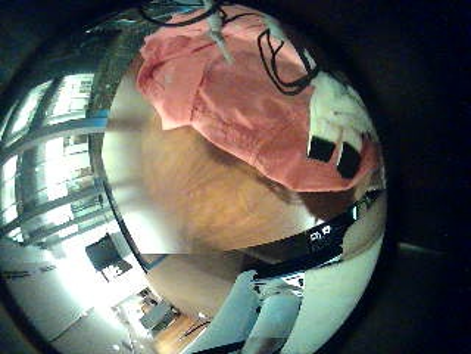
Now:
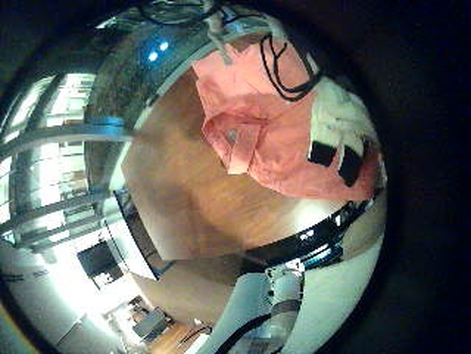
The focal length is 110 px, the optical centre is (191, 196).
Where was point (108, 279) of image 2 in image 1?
[117, 272]
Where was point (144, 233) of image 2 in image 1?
hidden
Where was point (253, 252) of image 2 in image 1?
[255, 249]
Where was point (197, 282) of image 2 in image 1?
[199, 276]
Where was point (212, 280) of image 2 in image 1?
[214, 276]
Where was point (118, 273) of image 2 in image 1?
[127, 266]
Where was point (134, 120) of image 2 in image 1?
hidden
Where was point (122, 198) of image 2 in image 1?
hidden
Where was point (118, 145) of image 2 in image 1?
hidden
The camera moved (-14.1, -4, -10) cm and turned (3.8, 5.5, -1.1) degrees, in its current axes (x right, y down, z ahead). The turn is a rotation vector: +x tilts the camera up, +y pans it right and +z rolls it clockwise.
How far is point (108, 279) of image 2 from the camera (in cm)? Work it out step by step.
In image 1: (117, 272)
Lens distortion: too large to triangulate
Depth ≈ 374.1 cm
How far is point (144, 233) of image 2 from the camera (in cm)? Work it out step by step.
In image 1: hidden, so can't triangulate
Depth ≈ 215.4 cm
